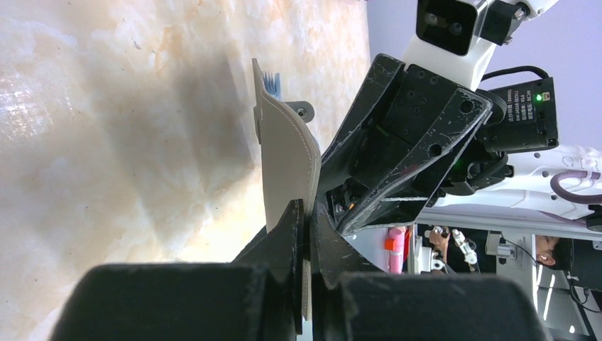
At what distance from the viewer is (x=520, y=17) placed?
18.4 centimetres

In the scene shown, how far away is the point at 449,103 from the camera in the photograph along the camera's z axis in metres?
0.199

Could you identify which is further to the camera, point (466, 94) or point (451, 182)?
point (451, 182)

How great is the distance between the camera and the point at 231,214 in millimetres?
263

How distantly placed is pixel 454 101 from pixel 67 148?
220mm

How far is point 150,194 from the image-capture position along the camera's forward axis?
0.190 metres

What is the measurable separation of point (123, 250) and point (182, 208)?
4.7 centimetres

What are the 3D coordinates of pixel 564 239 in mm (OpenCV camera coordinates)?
(713, 190, 835)

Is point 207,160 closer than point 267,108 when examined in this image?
No

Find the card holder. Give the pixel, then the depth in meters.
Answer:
(287, 156), 0.163 meters

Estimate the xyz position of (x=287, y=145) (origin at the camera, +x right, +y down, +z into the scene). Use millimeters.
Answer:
(-10, -13, 162)

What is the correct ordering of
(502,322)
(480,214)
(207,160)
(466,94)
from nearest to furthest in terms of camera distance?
(502,322) → (466,94) → (207,160) → (480,214)

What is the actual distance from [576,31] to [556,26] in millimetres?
32

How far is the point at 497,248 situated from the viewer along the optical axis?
3.167 ft

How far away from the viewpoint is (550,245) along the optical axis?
0.882 m

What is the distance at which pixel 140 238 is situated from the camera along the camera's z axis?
18.5 cm

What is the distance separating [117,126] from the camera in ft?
0.556
